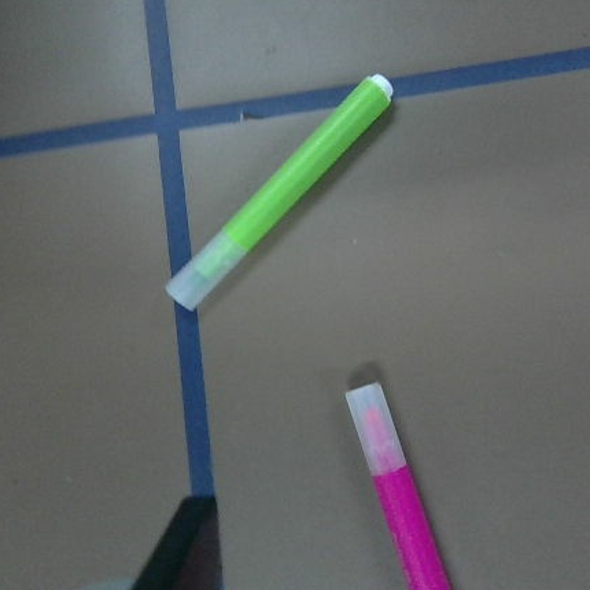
In the picture from the camera on the wrist, what's the up/down difference between the pen located at (368, 99) and the gripper's direction line?
Target offset 12.5 cm up.
Compute the distance along the gripper's forward axis from the finger tips to the pen located at (368, 99).
12.8 cm along the approach axis.
How far must I translate sideways so my jaws align with the pen located at (368, 99)?
My estimate is 0.9 cm to the left.
